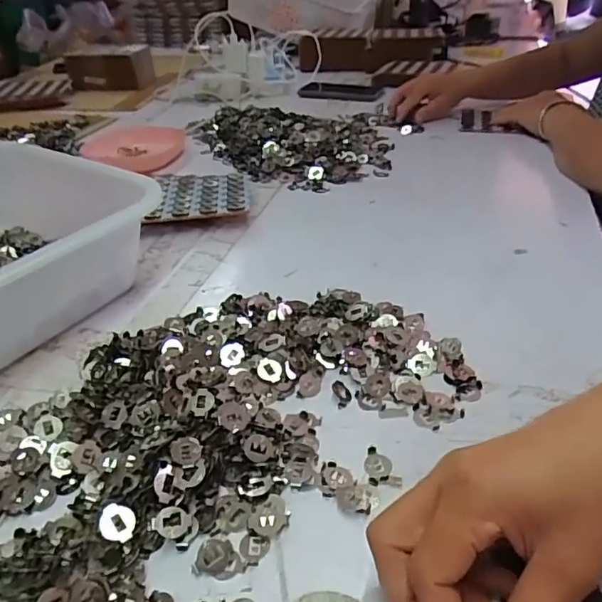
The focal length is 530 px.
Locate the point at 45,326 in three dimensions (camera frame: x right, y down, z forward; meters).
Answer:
(-0.207, 0.020, 0.429)

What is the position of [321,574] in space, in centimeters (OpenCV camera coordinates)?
(1.1, 14.0, 27.2)

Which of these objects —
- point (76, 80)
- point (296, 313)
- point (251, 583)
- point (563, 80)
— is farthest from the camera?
point (76, 80)

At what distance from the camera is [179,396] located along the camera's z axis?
0.359 metres

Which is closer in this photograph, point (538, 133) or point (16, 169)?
point (16, 169)

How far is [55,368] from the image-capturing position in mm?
420

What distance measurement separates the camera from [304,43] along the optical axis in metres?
1.234

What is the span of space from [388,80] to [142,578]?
3.490 ft

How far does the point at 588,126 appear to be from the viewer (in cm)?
66.8

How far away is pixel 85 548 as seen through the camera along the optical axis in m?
0.283

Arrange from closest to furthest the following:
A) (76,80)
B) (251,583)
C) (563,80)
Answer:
(251,583) < (563,80) < (76,80)

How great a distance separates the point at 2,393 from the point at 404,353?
30.1cm

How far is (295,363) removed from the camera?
38.9 centimetres

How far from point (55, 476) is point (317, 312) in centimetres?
22.1

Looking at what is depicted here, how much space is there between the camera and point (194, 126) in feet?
2.938

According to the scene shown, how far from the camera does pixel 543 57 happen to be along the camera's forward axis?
0.931 metres

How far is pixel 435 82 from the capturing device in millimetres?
900

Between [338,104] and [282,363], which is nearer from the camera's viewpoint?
[282,363]

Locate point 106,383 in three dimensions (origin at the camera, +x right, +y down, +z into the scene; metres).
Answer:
(-0.138, 0.058, 0.377)

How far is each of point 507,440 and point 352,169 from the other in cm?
53.7

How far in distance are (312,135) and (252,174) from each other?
0.118 meters

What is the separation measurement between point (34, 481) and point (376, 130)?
0.723 m

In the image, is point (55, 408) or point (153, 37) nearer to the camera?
point (55, 408)
